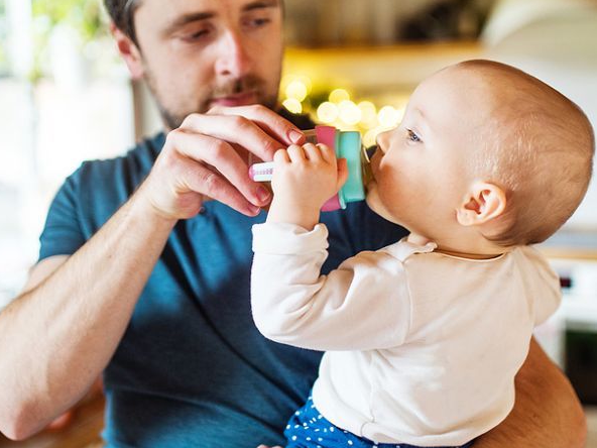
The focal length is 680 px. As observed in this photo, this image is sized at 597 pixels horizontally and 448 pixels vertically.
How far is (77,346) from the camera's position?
0.99 metres

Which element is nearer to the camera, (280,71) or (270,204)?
(270,204)

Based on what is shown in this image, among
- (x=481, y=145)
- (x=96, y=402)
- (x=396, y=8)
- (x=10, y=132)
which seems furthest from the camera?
(x=396, y=8)

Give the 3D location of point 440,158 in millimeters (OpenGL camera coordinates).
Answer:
(170, 78, -816)

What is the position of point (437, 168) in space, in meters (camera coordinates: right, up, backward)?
(0.17, 0.07, -0.82)

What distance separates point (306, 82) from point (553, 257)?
1.58 metres

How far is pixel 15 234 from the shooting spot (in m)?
2.47

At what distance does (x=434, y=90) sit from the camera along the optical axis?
0.84 m

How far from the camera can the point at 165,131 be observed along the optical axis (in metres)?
1.28

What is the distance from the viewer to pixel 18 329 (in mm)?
1030

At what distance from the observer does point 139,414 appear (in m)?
1.12

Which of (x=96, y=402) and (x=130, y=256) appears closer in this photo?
(x=130, y=256)

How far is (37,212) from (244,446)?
1.88m

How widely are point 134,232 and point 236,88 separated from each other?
1.04 ft

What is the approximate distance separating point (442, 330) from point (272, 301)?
0.67 ft

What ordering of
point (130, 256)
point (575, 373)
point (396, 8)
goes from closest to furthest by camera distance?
point (130, 256) < point (575, 373) < point (396, 8)

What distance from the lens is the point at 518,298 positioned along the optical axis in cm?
88

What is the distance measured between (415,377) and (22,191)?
2.20m

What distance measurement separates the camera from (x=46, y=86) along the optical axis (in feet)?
8.87

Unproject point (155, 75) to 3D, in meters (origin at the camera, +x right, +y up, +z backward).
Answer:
(-0.25, 0.26, -1.19)

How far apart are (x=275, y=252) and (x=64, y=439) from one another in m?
1.10

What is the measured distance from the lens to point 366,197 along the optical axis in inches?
34.0

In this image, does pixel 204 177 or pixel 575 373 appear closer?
pixel 204 177
